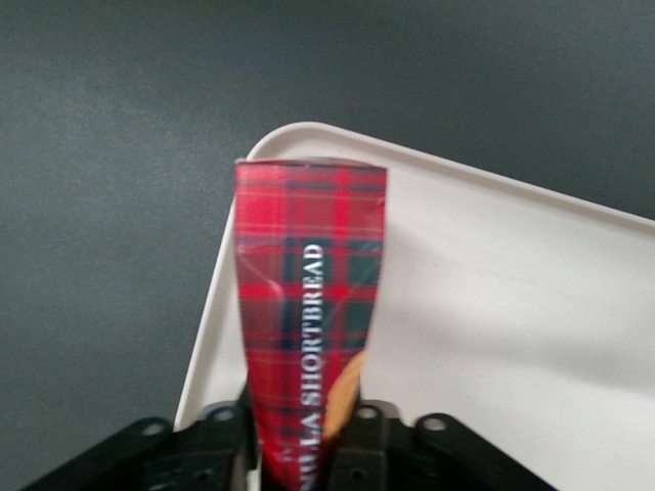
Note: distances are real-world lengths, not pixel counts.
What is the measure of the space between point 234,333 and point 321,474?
0.373 feet

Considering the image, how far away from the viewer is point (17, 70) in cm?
19.7

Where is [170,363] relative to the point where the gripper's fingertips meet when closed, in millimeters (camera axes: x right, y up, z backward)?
(-71, -6, -41)

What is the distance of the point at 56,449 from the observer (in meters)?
0.20

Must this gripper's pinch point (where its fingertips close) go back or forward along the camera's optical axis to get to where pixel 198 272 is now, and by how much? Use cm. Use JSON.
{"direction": "forward", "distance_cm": 4.2}

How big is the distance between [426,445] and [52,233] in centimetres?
20.0

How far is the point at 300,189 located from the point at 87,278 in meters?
0.16

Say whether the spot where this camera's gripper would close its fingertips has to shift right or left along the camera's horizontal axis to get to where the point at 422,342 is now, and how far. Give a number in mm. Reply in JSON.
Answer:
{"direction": "right", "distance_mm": 61}

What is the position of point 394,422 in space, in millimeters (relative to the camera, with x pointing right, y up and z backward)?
(19, -52, -119)

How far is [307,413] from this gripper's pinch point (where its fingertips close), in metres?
0.07

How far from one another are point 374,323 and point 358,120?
0.11m

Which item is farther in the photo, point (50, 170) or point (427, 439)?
point (50, 170)

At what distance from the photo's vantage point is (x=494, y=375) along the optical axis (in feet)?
0.71

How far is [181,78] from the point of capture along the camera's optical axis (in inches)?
8.03

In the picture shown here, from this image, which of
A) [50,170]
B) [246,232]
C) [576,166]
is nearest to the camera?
[246,232]

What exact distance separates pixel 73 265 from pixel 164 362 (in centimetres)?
6.7

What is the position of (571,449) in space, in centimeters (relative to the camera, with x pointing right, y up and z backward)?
(13.5, -11.1, -22.0)

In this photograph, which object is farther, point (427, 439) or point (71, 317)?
point (71, 317)

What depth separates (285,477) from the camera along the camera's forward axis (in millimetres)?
104

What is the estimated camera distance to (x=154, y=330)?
20.3cm

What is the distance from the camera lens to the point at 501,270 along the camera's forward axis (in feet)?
0.71

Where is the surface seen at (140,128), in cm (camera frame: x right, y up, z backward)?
(-9.7, 6.3, -20.2)

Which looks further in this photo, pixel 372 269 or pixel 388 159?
pixel 388 159

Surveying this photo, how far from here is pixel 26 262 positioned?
0.20 m

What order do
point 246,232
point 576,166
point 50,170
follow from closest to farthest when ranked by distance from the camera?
point 246,232
point 50,170
point 576,166

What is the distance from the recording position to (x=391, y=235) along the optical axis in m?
0.21

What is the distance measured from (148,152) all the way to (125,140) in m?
0.01
